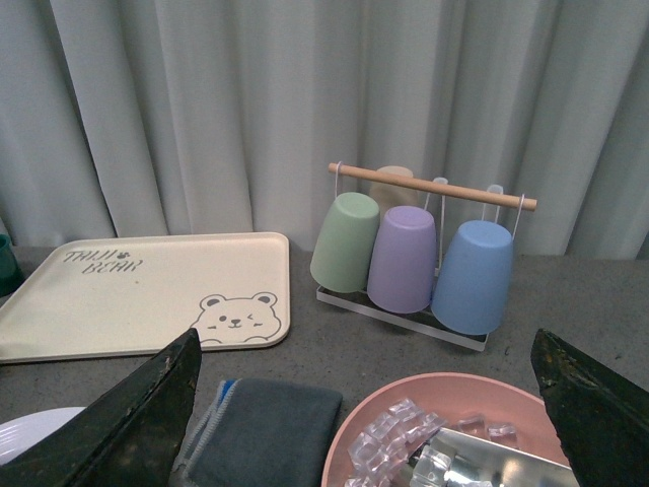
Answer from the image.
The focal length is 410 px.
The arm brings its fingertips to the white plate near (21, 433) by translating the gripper twenty-eight centimetres left, twenty-five centimetres down and fifteen centimetres forward.
